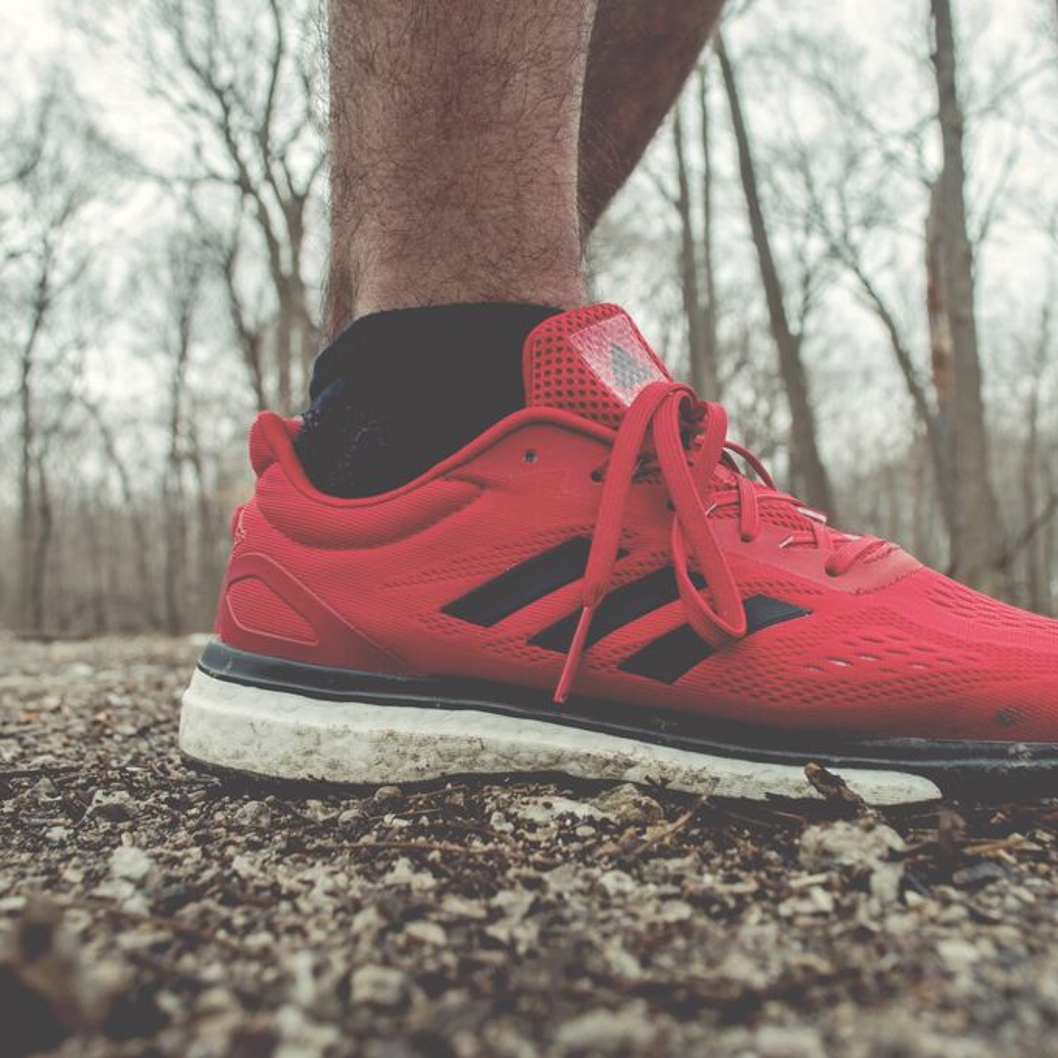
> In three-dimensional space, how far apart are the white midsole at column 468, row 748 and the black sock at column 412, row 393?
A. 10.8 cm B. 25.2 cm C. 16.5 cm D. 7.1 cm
A
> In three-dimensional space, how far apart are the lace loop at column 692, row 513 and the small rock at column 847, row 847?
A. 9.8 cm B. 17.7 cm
A
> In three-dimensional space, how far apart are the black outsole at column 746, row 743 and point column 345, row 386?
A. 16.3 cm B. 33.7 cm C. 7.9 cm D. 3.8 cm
A
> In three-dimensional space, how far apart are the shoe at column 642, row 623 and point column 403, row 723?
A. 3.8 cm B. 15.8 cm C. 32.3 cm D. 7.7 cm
D
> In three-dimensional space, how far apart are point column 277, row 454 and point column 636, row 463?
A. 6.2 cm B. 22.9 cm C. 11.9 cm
C
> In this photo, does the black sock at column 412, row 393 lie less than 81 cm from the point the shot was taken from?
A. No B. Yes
B
